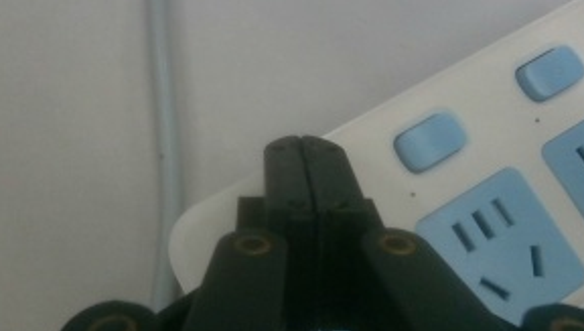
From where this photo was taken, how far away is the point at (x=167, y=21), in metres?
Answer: 0.152 metres
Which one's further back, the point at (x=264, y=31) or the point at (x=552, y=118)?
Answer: The point at (x=264, y=31)
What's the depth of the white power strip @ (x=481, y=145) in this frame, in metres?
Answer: 0.123 metres
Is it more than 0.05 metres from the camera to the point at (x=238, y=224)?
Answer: Yep
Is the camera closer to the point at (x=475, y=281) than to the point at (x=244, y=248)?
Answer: Nope
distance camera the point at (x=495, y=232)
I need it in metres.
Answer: 0.118 metres
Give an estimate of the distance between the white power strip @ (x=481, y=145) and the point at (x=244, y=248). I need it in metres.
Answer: 0.080 metres
